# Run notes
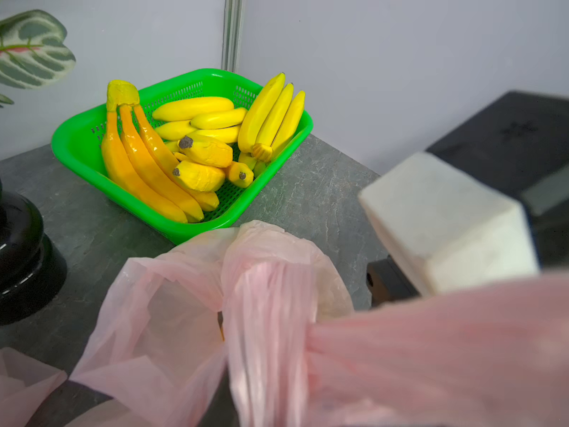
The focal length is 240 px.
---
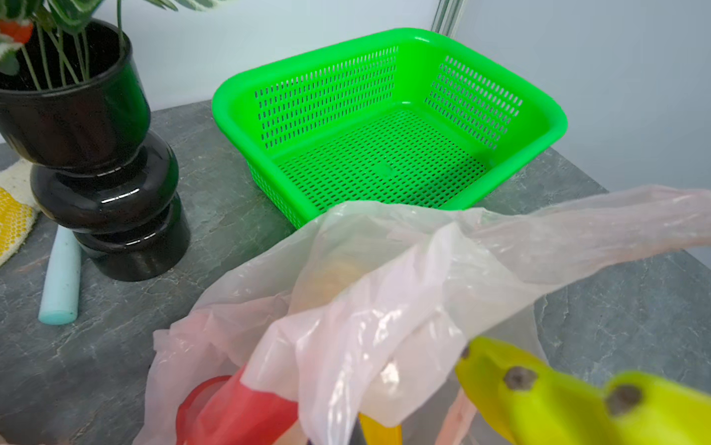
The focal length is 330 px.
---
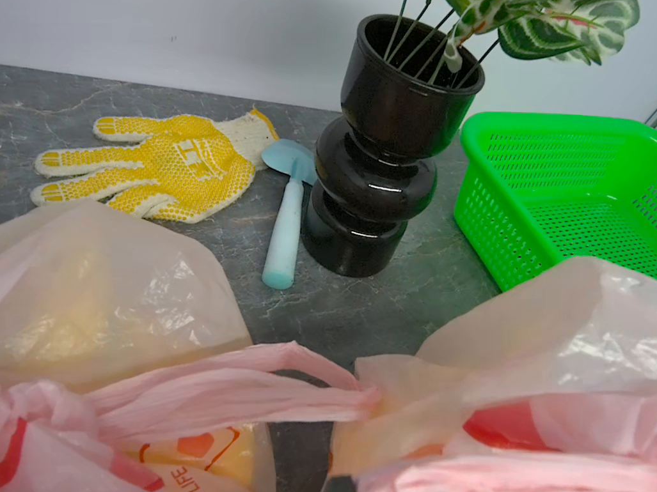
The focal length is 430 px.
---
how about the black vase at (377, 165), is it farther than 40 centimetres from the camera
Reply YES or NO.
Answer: NO
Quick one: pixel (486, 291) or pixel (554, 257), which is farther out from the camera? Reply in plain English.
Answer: Of the two, pixel (554, 257) and pixel (486, 291), the farther is pixel (486, 291).
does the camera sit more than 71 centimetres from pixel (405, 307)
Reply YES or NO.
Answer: NO
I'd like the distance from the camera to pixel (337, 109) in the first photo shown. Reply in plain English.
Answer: The camera depth at pixel (337, 109) in the first photo shown is 63.2 centimetres.
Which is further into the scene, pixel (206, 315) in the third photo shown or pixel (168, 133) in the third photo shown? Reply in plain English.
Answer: Of pixel (206, 315) in the third photo shown and pixel (168, 133) in the third photo shown, the one with the larger depth is pixel (168, 133) in the third photo shown.
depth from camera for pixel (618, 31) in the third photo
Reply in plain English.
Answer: The camera's distance to pixel (618, 31) in the third photo comes out to 28.1 centimetres.
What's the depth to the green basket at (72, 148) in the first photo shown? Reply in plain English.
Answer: The distance from the camera to the green basket at (72, 148) in the first photo shown is 29.1 centimetres.
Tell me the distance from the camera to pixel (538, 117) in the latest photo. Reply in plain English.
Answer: The z-distance from the camera to pixel (538, 117) in the latest photo is 49.1 centimetres.
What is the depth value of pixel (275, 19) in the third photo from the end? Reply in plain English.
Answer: The distance between the lens and pixel (275, 19) in the third photo from the end is 59.9 centimetres.
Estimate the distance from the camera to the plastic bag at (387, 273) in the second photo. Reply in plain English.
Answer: As far as I can tell, the plastic bag at (387, 273) in the second photo is 8.5 centimetres from the camera.
